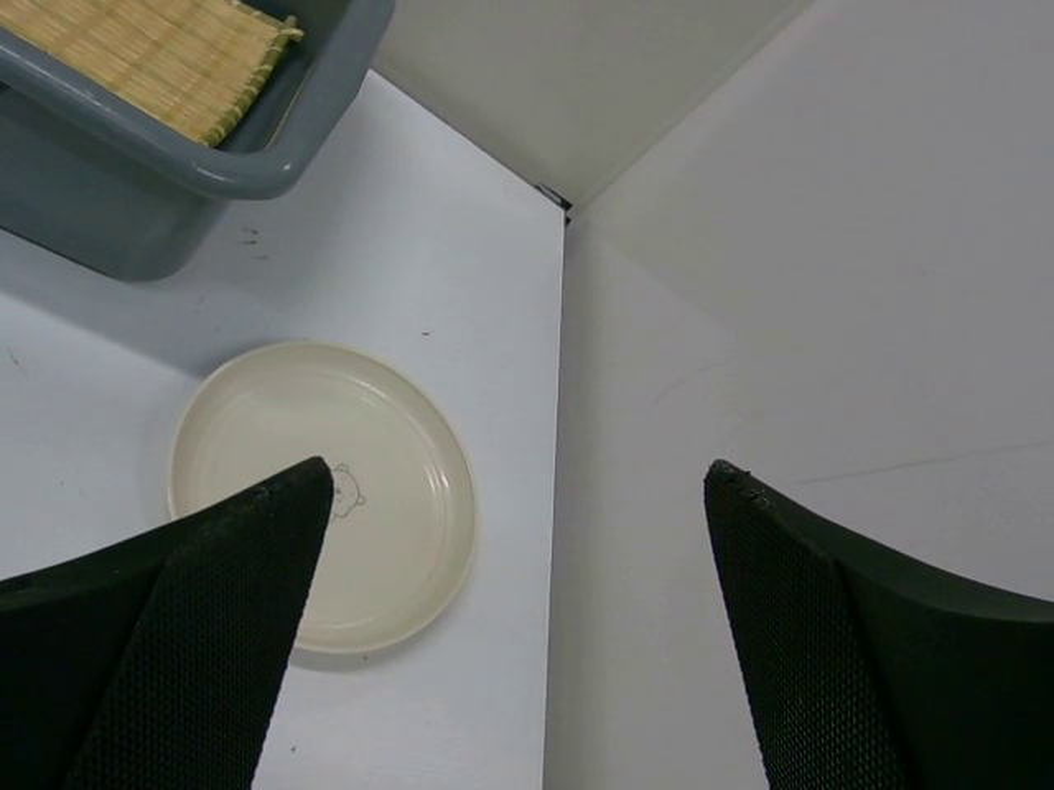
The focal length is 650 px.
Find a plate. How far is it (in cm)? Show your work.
Pixel: (284, 404)
Edge pixels: (215, 370), (444, 607)
Size in pixels = √((444 - 215)² + (607 - 370)²) = 330 px
Actual size ≈ 20.7 cm
Depth = focal length · actual size / size in pixels = 650 · 20.7 / 330 = 40.8 cm
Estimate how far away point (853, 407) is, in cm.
38.2
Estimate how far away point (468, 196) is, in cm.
66.0
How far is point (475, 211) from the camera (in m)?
0.657
